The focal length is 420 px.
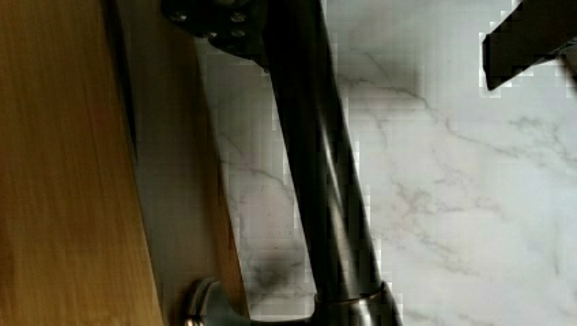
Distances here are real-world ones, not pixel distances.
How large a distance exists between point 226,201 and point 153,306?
125mm

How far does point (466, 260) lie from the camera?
8.51 inches

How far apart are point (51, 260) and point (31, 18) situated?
0.162ft

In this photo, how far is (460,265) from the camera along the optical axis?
216 mm

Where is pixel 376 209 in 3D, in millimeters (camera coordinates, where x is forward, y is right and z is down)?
(216, 42, 26)

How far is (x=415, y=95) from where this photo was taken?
219 millimetres

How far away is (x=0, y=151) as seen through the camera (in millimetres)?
85

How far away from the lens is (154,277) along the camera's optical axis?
8.6 centimetres

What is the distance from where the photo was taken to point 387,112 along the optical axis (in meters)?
0.218

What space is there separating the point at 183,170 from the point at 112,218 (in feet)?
0.180

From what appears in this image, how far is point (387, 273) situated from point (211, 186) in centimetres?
10.1

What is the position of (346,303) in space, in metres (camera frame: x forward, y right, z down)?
(0.127, 0.016, 0.044)

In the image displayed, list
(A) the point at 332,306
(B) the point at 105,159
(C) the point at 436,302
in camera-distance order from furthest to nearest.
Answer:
(C) the point at 436,302, (A) the point at 332,306, (B) the point at 105,159

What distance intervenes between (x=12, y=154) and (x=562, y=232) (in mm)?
240

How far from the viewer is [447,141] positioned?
0.219 metres

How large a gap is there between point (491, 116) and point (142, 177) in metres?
0.187

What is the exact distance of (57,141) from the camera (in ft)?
0.280

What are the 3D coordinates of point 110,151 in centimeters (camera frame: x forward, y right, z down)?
(8.6, -3.8, -0.1)

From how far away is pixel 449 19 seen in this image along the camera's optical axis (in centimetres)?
22.1

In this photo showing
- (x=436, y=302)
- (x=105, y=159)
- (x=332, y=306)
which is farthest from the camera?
(x=436, y=302)

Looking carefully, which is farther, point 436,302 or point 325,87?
point 436,302

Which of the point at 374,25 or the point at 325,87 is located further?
the point at 374,25
